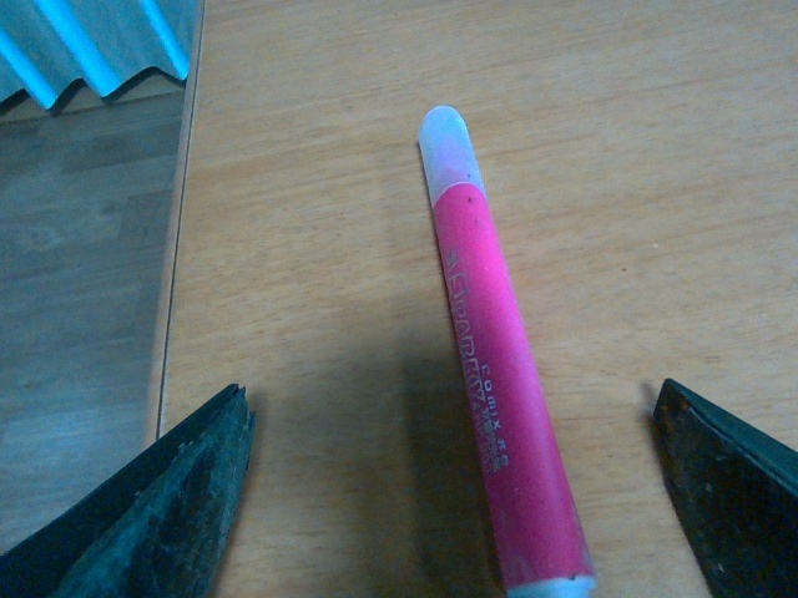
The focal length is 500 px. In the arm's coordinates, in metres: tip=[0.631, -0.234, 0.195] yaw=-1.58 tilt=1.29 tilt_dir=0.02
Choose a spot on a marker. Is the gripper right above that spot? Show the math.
Marker: pixel (498, 361)
Going straight down, the gripper lands at: (442, 437)
Offset right in the picture ≈ 0.012 m
Offset up in the picture ≈ 0.007 m
Picture right, in the arm's axes = (cos(yaw), sin(yaw)) = (cos(-1.58), sin(-1.58)) = (-0.009, -1.000)
Picture up, in the arm's axes = (-sin(yaw), cos(yaw)) = (1.000, -0.009)
Move = offset right * picture right + offset up * picture up = 0.012 * (-0.009, -1.000) + 0.007 * (1.000, -0.009) = (0.007, -0.012) m
New position = tip + move = (0.631, -0.234) + (0.007, -0.012) = (0.638, -0.246) m
Length of the move = sqrt(0.007^2 + (-0.012)^2) = 0.014 m
Lined up (within 0.02 m)? 0.014 < 0.02, so yes
